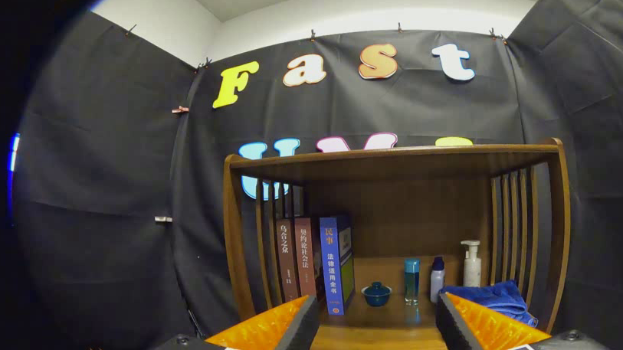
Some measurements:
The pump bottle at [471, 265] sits 44.9 cm from the camera.
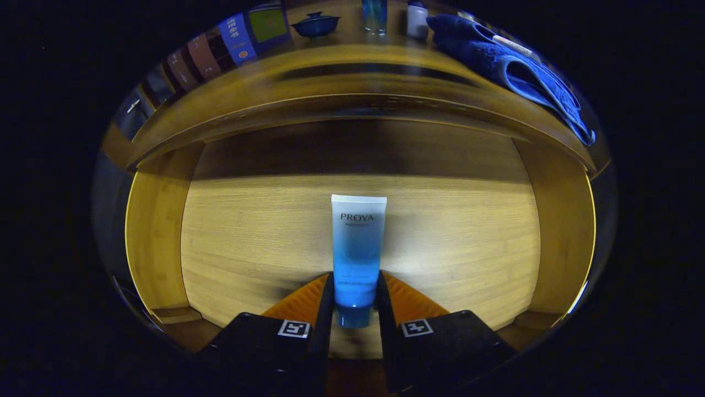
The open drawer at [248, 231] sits 15.3 cm from the camera.
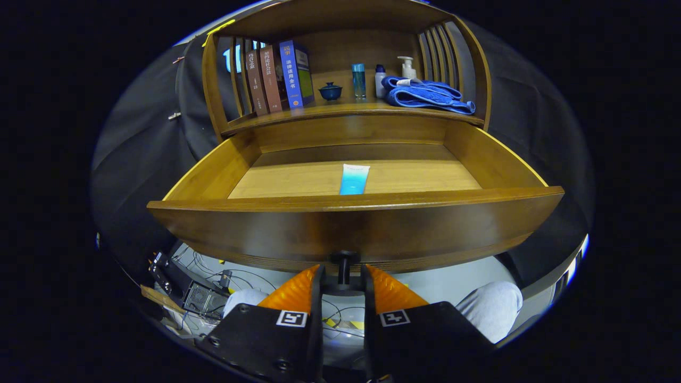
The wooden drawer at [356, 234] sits 11.8 cm from the camera.
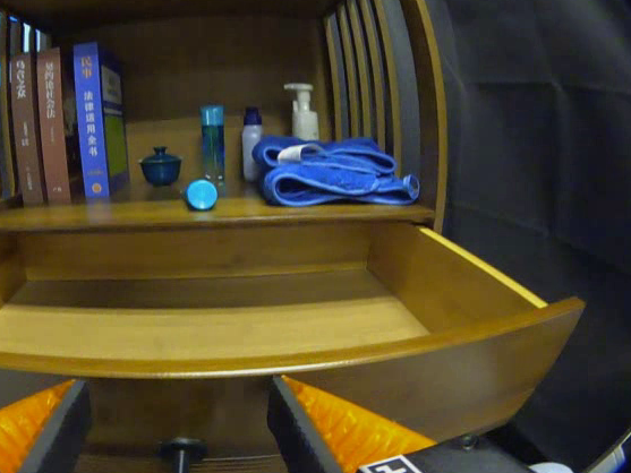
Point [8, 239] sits 32.9 cm from the camera.
